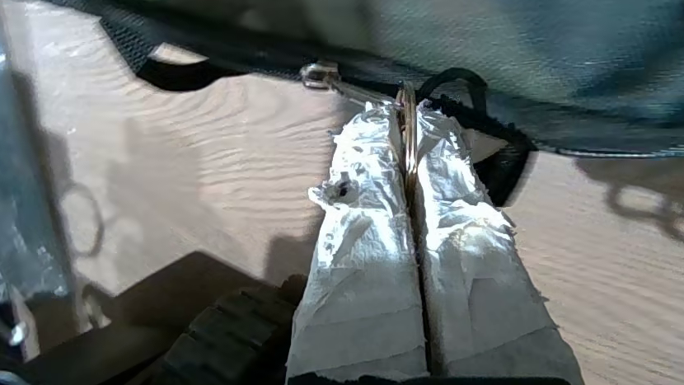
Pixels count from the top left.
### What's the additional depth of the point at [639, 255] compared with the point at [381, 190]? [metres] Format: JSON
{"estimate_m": 0.183}

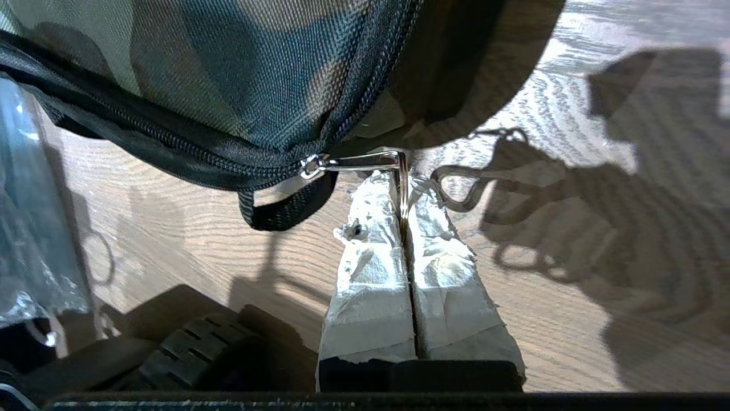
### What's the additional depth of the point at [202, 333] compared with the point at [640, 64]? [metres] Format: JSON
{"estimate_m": 0.146}

